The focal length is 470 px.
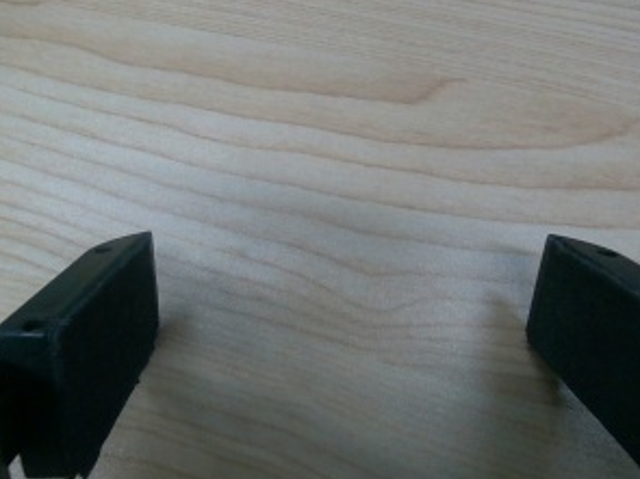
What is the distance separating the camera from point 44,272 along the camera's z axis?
107 millimetres

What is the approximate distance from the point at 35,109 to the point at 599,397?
148 millimetres

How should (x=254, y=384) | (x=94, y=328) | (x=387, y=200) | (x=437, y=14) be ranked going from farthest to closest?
(x=437, y=14)
(x=387, y=200)
(x=254, y=384)
(x=94, y=328)

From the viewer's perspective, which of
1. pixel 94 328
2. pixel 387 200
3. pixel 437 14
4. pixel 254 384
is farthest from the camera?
pixel 437 14

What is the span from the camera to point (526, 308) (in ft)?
0.35

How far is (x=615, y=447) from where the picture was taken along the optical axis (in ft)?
0.32

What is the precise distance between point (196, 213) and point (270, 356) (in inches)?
1.58

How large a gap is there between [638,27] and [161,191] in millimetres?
154

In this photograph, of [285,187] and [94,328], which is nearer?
[94,328]

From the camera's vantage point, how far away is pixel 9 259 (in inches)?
4.24

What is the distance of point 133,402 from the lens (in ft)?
0.31

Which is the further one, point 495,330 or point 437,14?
point 437,14

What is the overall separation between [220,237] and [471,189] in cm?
6.4

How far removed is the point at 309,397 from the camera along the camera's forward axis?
9.7cm

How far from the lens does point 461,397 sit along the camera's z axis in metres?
0.10

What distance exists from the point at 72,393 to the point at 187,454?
0.122 ft

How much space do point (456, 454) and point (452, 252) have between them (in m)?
0.04

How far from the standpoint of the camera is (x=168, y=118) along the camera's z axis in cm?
12.8

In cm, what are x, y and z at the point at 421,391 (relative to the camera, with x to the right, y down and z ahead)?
(2.1, 3.1, 9.9)

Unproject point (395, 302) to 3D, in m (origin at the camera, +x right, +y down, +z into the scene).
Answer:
(0.017, 0.014, 0.107)

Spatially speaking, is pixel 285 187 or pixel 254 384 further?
pixel 285 187

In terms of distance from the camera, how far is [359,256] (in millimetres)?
111

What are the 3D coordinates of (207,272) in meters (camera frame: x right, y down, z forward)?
(-0.026, 0.008, 0.108)
